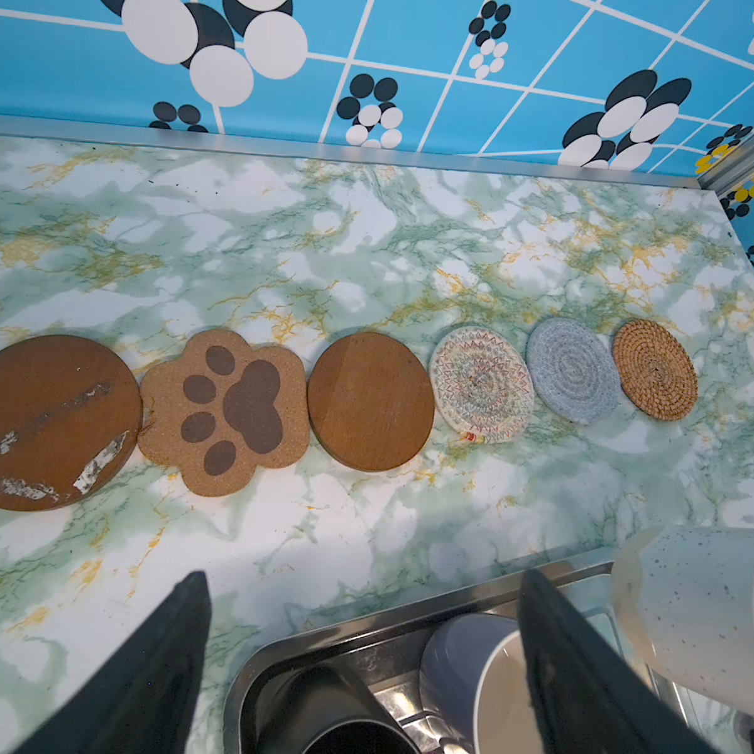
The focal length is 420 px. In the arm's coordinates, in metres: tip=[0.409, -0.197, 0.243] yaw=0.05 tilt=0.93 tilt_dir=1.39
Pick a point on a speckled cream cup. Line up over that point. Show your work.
Speckled cream cup: pixel (732, 625)
Going straight down, the gripper lands at: (257, 570)
Error right in the picture ≈ 0.220 m
Error up in the picture ≈ -0.022 m
Picture right, in the arm's axes = (cos(yaw), sin(yaw)) = (cos(0.05), sin(0.05)) = (0.999, 0.050)
Picture up, in the arm's axes = (-sin(yaw), cos(yaw)) = (-0.050, 0.999)
Move = error right × picture right + error up × picture up = 0.220 × (0.999, 0.050) + (-0.022) × (-0.050, 0.999) = (0.221, -0.011) m
Goal = tip + move = (0.409, -0.197) + (0.221, -0.011) = (0.630, -0.208) m
Length of the move = √(0.221² + (-0.011)²) = 0.221 m
Already lined up (within 0.02 m)? 0.221 ≥ 0.02, so no
